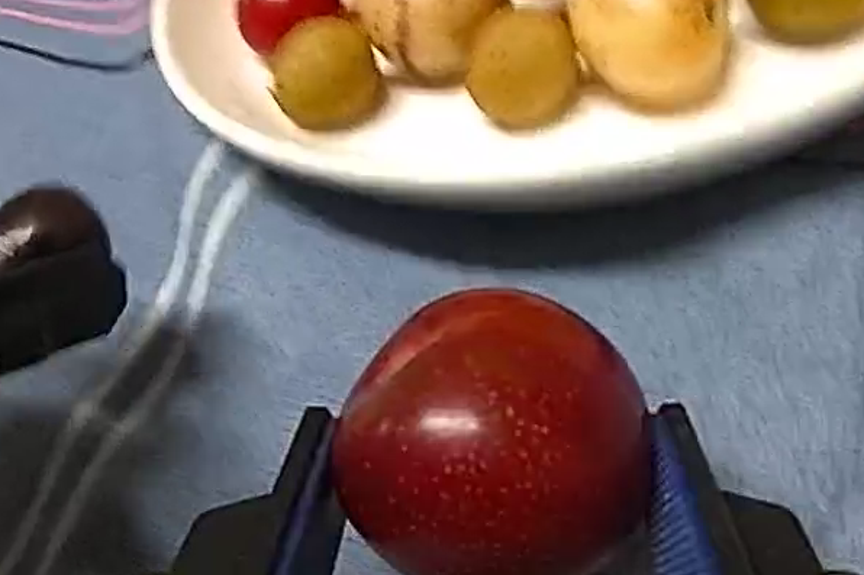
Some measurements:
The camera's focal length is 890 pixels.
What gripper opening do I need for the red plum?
1.5 inches
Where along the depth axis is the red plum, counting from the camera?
3.9 inches
